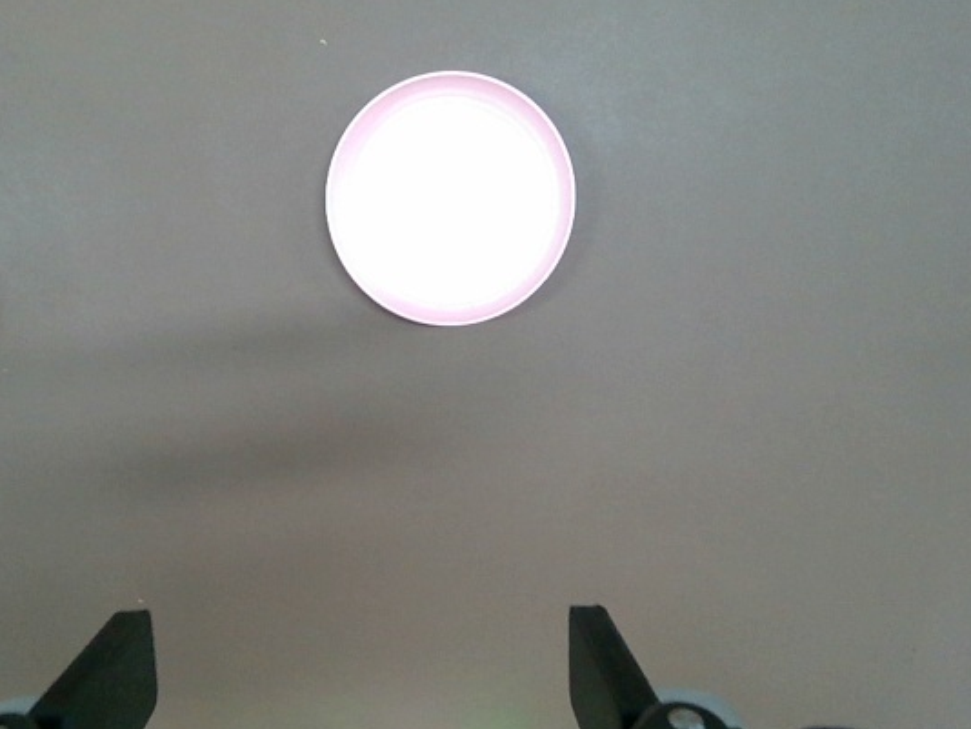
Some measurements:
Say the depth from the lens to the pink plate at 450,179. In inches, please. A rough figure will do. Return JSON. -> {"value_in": 22}
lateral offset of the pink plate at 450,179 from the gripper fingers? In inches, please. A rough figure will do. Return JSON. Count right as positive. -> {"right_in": 2}
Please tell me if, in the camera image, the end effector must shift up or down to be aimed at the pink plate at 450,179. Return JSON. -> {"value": "up"}
